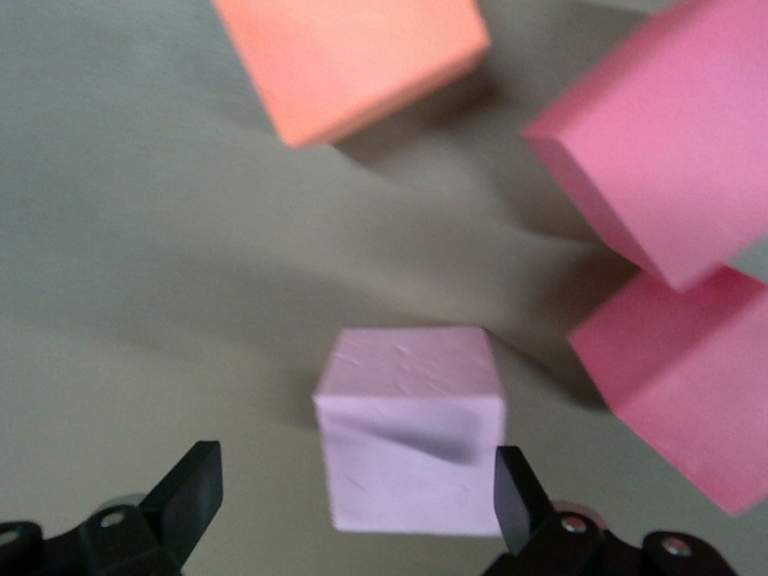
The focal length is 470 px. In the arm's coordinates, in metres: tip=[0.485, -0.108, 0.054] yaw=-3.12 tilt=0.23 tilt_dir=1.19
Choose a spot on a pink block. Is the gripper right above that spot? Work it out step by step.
Pink block: pixel (411, 432)
Spot straight below the gripper: (359, 466)
Gap right in the picture ≈ 0.018 m
Gap up in the picture ≈ 0.016 m
Picture right, in the arm's axes = (cos(yaw), sin(yaw)) = (cos(-3.12), sin(-3.12)) = (-1.000, -0.022)
Picture up, in the arm's axes = (-sin(yaw), cos(yaw)) = (0.022, -1.000)
Move = gap right × picture right + gap up × picture up = 0.018 × (-1.000, -0.022) + 0.016 × (0.022, -1.000) = (-0.018, -0.016) m
New position = tip + move = (0.485, -0.108) + (-0.018, -0.016) = (0.467, -0.124) m
Length of the move = √((-0.018)² + (-0.016)²) = 0.024 m
Lined up (within 0.02 m)? 0.024 ≥ 0.02, so no
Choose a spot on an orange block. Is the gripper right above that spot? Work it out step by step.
Orange block: pixel (354, 60)
Spot straight below the gripper: (359, 466)
Gap right in the picture ≈ 0.004 m
Gap up in the picture ≈ 0.131 m
Picture right, in the arm's axes = (cos(yaw), sin(yaw)) = (cos(-3.12), sin(-3.12)) = (-1.000, -0.022)
Picture up, in the arm's axes = (-sin(yaw), cos(yaw)) = (0.022, -1.000)
Move = gap right × picture right + gap up × picture up = 0.004 × (-1.000, -0.022) + 0.131 × (0.022, -1.000) = (-0.001, -0.131) m
New position = tip + move = (0.485, -0.108) + (-0.001, -0.131) = (0.484, -0.239) m
Length of the move = √((-0.001)² + (-0.131)²) = 0.131 m
Lined up (within 0.02 m)? 0.131 ≥ 0.02, so no
